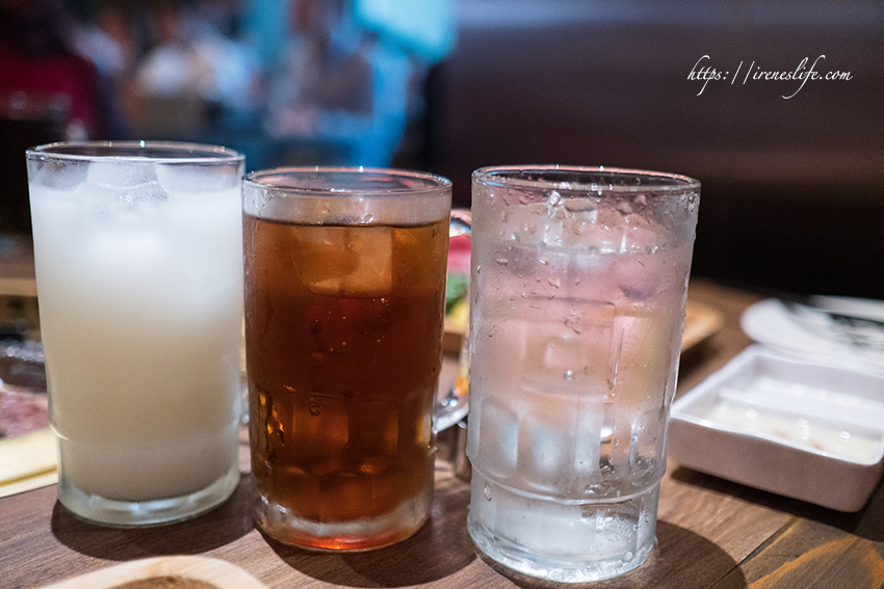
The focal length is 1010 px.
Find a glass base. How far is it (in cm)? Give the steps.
Position in the image: (563, 531)
Endpoints: (467, 523), (654, 539)
Size in the image = sqrt((654 - 467)^2 + (539 - 523)^2) = 188 px
True size: about 6.6 cm
Depth = focal length * true size / size in the image = 1010 * 6.6 / 188 = 35.5 cm
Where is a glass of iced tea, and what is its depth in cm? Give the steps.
Position in the image: (342, 349)
Endpoints: (339, 549), (345, 168)
Size in the image = sqrt((345 - 339)^2 + (549 - 168)^2) = 381 px
True size: about 13.6 cm
Depth = focal length * true size / size in the image = 1010 * 13.6 / 381 = 36.1 cm
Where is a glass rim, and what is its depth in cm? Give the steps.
Position in the image: (585, 185)
Endpoints: (472, 175), (699, 183)
Size in the image = sqrt((699 - 472)^2 + (183 - 175)^2) = 227 px
True size: about 8.0 cm
Depth = focal length * true size / size in the image = 1010 * 8.0 / 227 = 35.6 cm
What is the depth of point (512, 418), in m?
0.355
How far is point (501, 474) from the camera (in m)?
0.359
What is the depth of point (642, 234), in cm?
33.8
